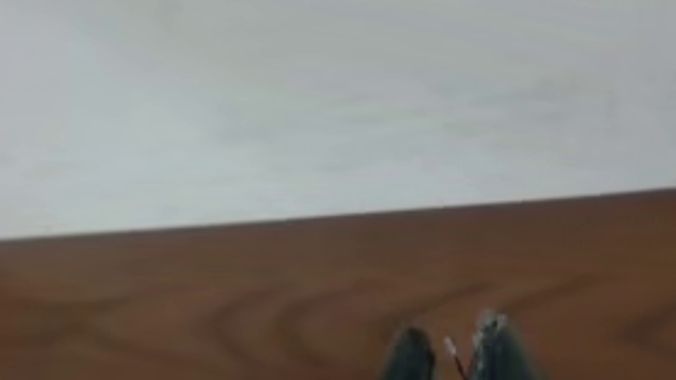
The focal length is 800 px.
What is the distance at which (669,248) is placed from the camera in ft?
1.799

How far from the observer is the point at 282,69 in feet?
1.788

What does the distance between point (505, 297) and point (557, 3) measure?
0.873 feet

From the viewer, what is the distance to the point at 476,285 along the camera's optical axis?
62.9cm

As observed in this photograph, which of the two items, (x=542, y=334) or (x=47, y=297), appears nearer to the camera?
(x=542, y=334)

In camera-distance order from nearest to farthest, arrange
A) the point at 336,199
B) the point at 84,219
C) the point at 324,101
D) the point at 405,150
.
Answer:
the point at 324,101 < the point at 405,150 < the point at 336,199 < the point at 84,219

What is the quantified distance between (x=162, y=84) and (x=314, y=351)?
0.257 metres

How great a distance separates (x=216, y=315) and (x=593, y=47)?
1.547 ft

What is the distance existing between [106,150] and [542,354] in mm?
419

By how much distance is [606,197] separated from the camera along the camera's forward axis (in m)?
0.597

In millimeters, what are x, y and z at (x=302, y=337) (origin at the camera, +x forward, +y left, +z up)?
(708, 27, -125)

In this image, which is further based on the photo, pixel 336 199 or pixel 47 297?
pixel 47 297

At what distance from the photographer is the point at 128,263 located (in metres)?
0.897

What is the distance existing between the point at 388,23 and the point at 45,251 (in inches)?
26.24

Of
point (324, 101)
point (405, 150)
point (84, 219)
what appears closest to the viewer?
point (324, 101)

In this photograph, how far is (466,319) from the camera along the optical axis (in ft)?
2.037

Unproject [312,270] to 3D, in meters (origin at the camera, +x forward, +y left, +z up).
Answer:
(0.737, 0.020, -0.072)

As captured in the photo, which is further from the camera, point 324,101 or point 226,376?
point 226,376

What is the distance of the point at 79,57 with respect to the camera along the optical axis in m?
0.599

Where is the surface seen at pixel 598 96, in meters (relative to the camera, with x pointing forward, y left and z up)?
(0.485, -0.166, 0.059)

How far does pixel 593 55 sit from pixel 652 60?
0.111 ft

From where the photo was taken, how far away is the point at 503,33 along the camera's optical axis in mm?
451

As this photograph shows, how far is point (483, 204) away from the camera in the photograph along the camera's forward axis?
2.160ft
